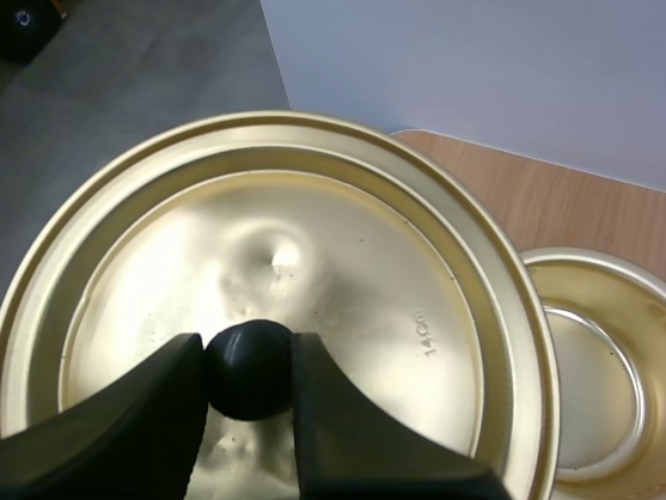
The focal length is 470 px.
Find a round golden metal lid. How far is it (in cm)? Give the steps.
Location: (306, 223)
Edge pixels: (24, 259), (548, 335)
Size in the image = √((548 − 24)² + (335 − 259)²) = 529 px
Actual size ≈ 15.3 cm
Depth = focal length × actual size ÷ size in the image = 470 × 15.3 ÷ 529 = 13.6 cm
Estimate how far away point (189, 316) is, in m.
0.147
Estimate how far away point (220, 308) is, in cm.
14.7
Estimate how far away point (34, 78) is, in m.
1.749
